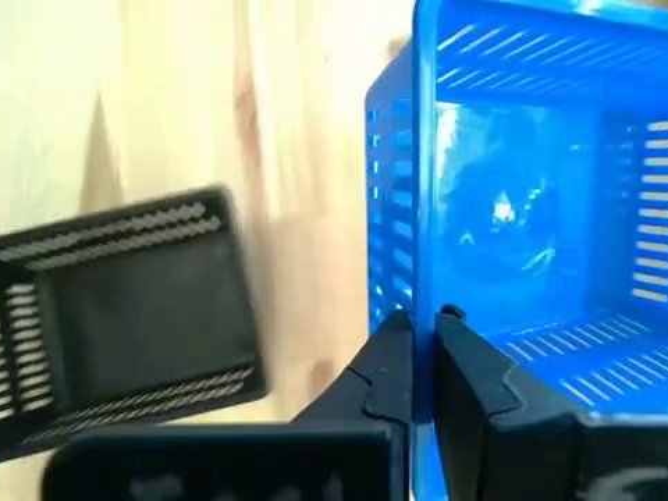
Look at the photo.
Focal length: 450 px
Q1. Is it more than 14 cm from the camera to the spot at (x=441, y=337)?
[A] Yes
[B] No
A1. B

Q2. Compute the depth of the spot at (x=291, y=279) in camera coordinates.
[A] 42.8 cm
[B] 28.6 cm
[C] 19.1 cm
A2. B

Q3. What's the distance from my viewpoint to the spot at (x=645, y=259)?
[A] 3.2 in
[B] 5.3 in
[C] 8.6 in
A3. C

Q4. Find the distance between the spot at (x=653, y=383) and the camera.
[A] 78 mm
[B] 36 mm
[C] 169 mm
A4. C

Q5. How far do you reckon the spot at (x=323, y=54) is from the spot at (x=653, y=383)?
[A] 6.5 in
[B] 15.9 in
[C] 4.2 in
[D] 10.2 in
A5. D

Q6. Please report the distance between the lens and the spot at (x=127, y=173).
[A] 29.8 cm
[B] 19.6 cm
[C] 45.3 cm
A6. A

